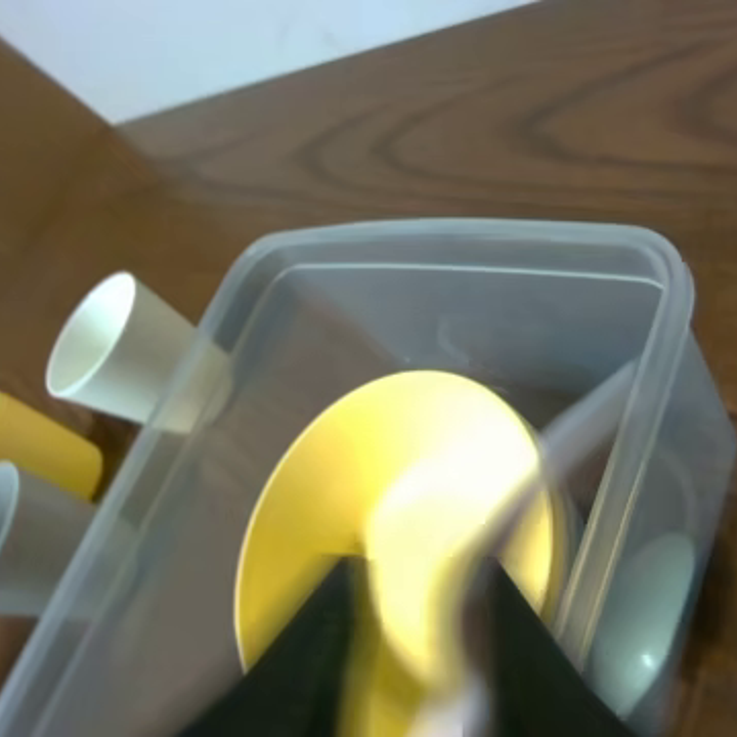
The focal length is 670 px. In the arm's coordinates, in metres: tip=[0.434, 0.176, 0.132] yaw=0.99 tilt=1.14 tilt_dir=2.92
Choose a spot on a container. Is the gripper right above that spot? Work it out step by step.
Container: at (666, 349)
Where the gripper would land: (711, 708)
Gap right in the image ≈ 0.033 m (measured in the arm's xy plane; from this camera angle, the point appears left of the landing spot)
Gap up in the image ≈ 0.056 m
Image right, in the arm's axes = (cos(yaw), sin(yaw)) = (cos(0.99), sin(0.99)) = (0.549, 0.836)
Image up, in the arm's axes = (-sin(yaw), cos(yaw)) = (-0.836, 0.549)
Move = gap right × image right + gap up × image up = 0.033 × (0.549, 0.836) + 0.056 × (-0.836, 0.549) = (-0.029, 0.058) m
Goal = tip + move = (0.434, 0.176) + (-0.029, 0.058) = (0.405, 0.234) m
Length of the move = √((-0.029)² + 0.058²) = 0.065 m
Lined up (within 0.02 m)? 0.065 ≥ 0.02, so no
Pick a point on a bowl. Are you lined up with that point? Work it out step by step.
Bowl: at (340, 514)
Where the gripper would land: (711, 708)
Gap right in the image ≈ -0.106 m
Gap up in the image ≈ 0.067 m
Image right, in the arm's axes = (cos(yaw), sin(yaw)) = (cos(0.99), sin(0.99)) = (0.549, 0.836)
Image up, in the arm's axes = (-sin(yaw), cos(yaw)) = (-0.836, 0.549)
Move = gap right × image right + gap up × image up = -0.106 × (0.549, 0.836) + 0.067 × (-0.836, 0.549) = (-0.114, -0.052) m
Goal = tip + move = (0.434, 0.176) + (-0.114, -0.052) = (0.320, 0.124) m
Length of the move = √((-0.114)² + (-0.052)²) = 0.125 m
Lined up (within 0.02 m)? 0.125 ≥ 0.02, so no
